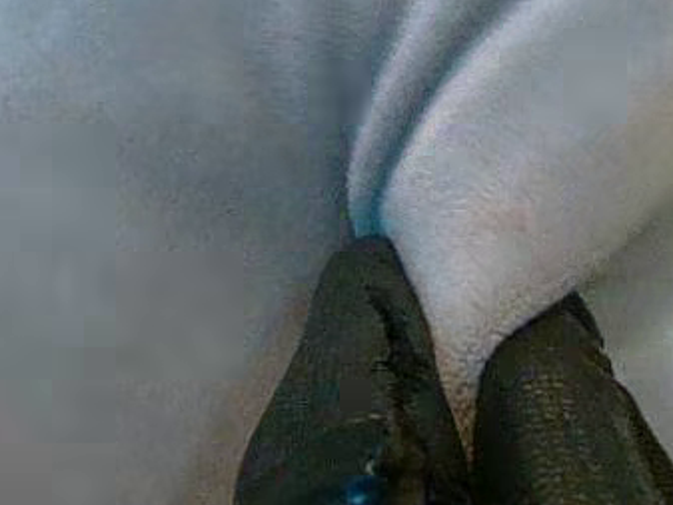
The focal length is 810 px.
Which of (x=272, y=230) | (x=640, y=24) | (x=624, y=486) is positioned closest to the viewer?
(x=624, y=486)

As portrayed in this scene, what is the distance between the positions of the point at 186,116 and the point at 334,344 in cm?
4.3

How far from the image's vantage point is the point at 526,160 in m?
0.079

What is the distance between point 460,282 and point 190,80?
47mm

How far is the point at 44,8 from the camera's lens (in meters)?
0.102

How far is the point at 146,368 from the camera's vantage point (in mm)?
98

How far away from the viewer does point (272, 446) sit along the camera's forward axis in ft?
0.224

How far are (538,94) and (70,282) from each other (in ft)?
0.189

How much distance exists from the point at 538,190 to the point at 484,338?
16mm

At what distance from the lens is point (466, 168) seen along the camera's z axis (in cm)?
8.1

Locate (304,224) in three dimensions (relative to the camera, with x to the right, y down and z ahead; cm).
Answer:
(-0.4, -0.4, 10.4)

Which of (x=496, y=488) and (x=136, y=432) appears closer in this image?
(x=496, y=488)

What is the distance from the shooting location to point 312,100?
0.100 metres

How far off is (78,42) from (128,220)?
2.4 cm

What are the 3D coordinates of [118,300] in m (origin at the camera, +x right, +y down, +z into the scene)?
(-0.026, 0.006, 0.098)

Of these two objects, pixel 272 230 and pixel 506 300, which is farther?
pixel 272 230

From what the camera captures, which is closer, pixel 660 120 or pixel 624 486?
pixel 624 486

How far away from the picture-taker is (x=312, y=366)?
7.2cm

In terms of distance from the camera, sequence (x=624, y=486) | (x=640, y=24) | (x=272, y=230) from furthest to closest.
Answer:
1. (x=272, y=230)
2. (x=640, y=24)
3. (x=624, y=486)

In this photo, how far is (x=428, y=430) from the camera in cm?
6.6

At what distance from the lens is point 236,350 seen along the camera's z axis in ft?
0.338

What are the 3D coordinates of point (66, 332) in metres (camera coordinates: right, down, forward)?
(-0.031, 0.009, 0.095)

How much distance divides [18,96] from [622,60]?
2.83 inches
